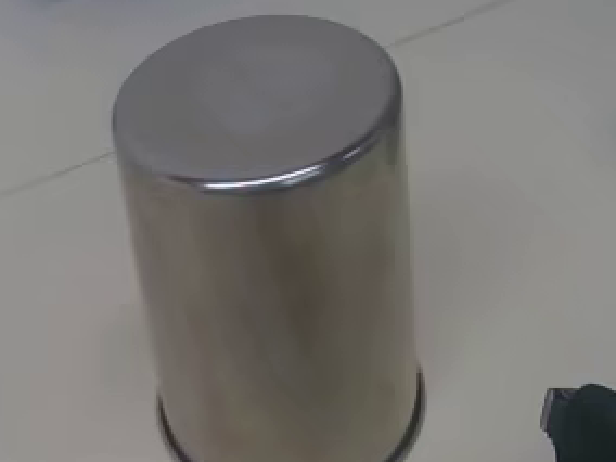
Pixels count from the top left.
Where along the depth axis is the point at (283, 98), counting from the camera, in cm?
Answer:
Approx. 13.7 cm
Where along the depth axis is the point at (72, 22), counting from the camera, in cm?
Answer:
Approx. 31.3 cm
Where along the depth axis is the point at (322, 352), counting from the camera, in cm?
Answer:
Approx. 15.0 cm
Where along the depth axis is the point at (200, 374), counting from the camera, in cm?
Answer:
Approx. 15.7 cm
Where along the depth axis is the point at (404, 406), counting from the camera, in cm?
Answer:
Approx. 17.6 cm
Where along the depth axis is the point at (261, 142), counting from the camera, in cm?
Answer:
Approx. 13.0 cm
